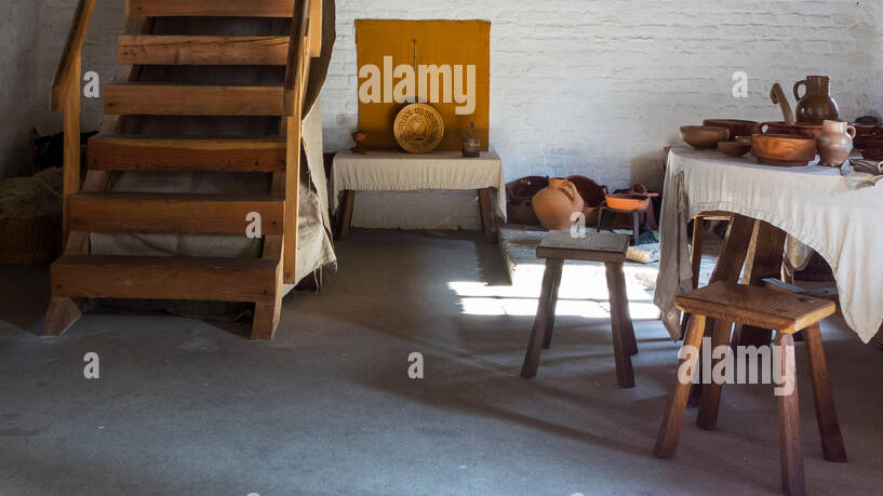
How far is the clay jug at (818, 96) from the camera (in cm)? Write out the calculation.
Edges: (815, 74), (815, 124)
Actual size ≈ 20.0 cm
Apparent size = 124 - 74 = 50 px
Focal length ≈ 1020 px
Depth = focal length × actual size / apparent size = 1020 × 20.0 / 50 = 408.0 cm
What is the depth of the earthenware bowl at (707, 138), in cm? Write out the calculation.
Edges: (679, 135), (729, 135)
Actual size ≈ 20.0 cm
Apparent size = 729 - 679 = 50 px
Depth = focal length × actual size / apparent size = 1020 × 20.0 / 50 = 408.0 cm
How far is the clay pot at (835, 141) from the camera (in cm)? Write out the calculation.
Edges: (835, 120), (835, 167)
Actual size ≈ 16.9 cm
Apparent size = 167 - 120 = 47 px
Depth = focal length × actual size / apparent size = 1020 × 16.9 / 47 = 366.8 cm
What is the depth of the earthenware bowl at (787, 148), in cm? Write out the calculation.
Edges: (750, 148), (816, 152)
Actual size ≈ 23.8 cm
Apparent size = √((816 - 750)² + (152 - 148)²) = 66 px
Depth = focal length × actual size / apparent size = 1020 × 23.8 / 66 = 367.8 cm
